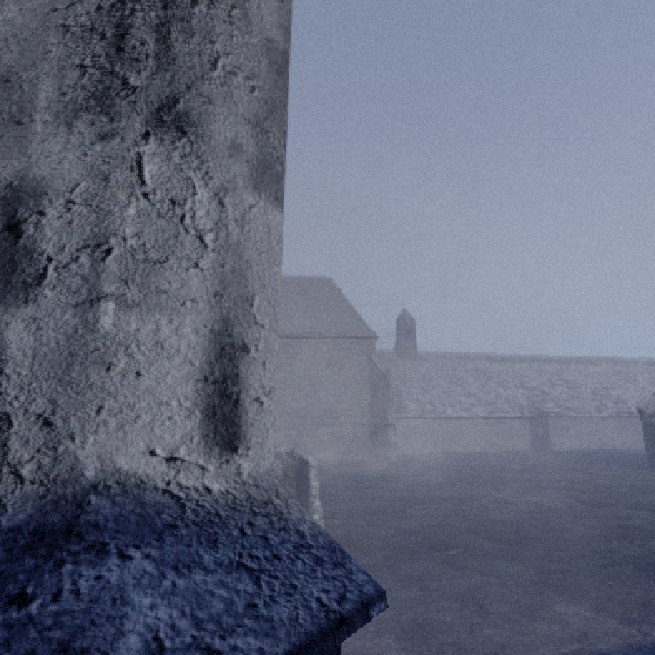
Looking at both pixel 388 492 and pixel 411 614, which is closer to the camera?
pixel 411 614

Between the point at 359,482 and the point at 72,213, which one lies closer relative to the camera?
the point at 72,213

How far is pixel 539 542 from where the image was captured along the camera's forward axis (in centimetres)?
1301

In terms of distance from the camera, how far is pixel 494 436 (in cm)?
4692

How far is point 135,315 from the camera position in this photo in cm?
92

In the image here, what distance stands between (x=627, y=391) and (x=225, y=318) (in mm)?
60915

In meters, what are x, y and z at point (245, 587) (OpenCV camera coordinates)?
(-0.13, 0.41, 0.91)

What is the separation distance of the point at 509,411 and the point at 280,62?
49939 mm

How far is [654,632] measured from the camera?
7.70 metres

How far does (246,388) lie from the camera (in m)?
1.18

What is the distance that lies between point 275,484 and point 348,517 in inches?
633

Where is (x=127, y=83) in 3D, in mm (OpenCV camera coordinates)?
(-379, -464, 966)

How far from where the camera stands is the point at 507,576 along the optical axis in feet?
34.1

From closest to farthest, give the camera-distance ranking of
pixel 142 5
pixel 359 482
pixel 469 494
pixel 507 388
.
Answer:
pixel 142 5, pixel 469 494, pixel 359 482, pixel 507 388

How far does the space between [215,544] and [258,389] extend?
13.9 inches

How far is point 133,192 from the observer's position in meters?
0.93

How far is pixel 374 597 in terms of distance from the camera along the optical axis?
1121 millimetres

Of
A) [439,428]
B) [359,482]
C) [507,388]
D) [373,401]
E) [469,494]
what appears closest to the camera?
[469,494]

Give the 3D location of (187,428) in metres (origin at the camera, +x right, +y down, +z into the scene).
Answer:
(-0.26, 0.18, 1.02)

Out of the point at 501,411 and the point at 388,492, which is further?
the point at 501,411

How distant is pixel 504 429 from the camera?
155 ft

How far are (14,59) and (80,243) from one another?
2.02ft

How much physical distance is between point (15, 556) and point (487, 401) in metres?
50.4
